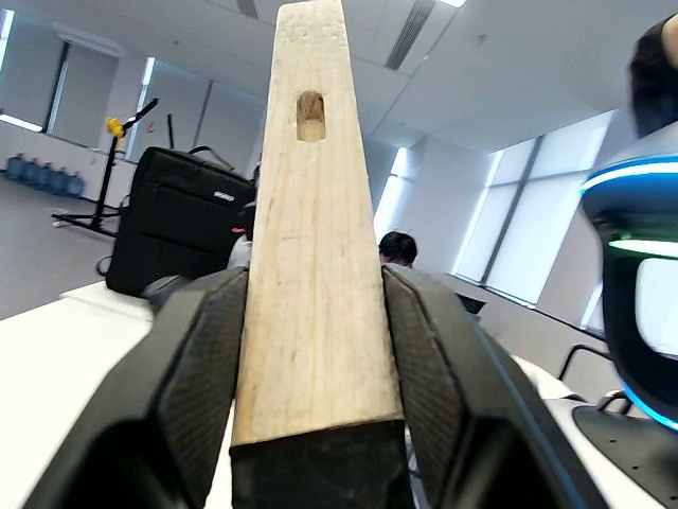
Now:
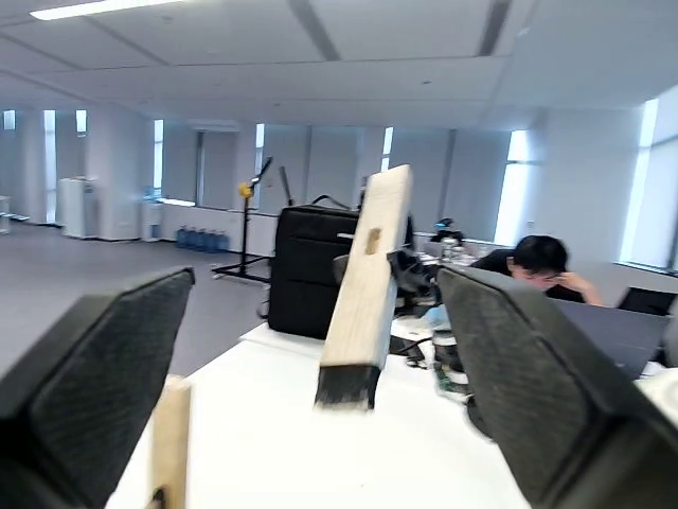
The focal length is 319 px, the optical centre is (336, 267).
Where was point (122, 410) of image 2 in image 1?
on the gripper
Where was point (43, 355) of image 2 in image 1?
on the gripper
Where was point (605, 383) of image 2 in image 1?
on the gripper
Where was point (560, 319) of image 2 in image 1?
on the gripper
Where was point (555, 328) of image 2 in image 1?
on the gripper
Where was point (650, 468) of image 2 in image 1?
on the gripper
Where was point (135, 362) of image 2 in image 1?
on the gripper
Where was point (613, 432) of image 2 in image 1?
on the gripper
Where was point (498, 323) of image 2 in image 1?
on the gripper
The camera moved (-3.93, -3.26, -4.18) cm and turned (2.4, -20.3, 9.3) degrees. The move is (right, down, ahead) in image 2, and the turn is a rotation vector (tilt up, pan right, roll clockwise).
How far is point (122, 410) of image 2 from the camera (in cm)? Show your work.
Match in image 1: it moves with the camera, so can't triangulate
Depth ≈ 6.7 cm
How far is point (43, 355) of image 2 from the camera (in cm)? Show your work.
Match in image 1: it moves with the camera, so can't triangulate
Depth ≈ 5.3 cm
